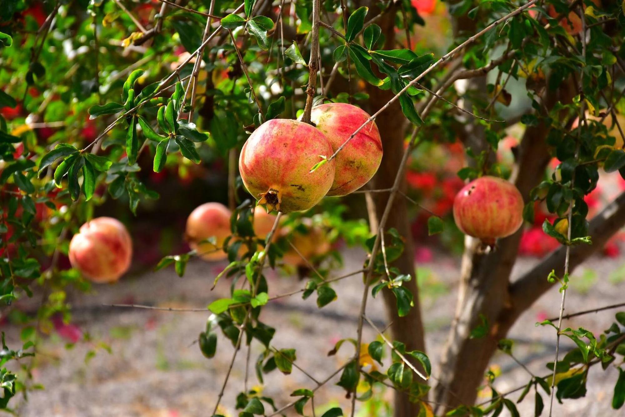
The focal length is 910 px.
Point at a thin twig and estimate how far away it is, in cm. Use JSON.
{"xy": [246, 74], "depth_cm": 89.3}
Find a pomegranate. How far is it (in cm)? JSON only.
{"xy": [286, 165], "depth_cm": 83.2}
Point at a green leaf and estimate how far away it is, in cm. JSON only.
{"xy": [132, 141], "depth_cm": 90.8}
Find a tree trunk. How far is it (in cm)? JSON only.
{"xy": [397, 219], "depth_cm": 149.1}
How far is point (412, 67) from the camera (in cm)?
89.7
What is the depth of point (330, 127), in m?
0.899
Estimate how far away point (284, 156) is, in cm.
83.0
